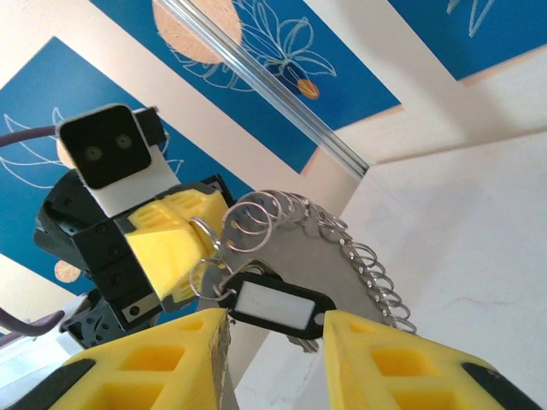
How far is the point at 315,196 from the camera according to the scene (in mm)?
905

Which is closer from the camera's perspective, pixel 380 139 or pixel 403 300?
pixel 403 300

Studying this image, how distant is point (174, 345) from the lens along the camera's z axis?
7.1cm

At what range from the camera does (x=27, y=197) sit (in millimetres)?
666

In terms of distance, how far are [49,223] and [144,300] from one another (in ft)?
0.372

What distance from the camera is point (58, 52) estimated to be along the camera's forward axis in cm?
68.8

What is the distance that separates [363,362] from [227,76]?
2.760 feet

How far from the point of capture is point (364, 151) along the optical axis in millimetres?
886

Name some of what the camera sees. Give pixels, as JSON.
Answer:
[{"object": "keyring", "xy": [361, 254]}, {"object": "key", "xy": [278, 306]}]

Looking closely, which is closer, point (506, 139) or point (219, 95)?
point (506, 139)

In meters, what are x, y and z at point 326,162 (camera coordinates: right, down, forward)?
(0.148, -0.116, 0.920)

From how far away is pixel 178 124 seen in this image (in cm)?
77.7

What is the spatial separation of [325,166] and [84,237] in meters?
0.779

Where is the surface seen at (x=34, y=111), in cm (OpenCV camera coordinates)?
(-48.0, -18.9, 67.2)

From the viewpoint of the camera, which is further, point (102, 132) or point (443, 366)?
point (102, 132)

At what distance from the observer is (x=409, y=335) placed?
0.247 feet

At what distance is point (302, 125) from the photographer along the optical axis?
88.3 cm

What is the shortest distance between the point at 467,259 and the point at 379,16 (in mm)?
393
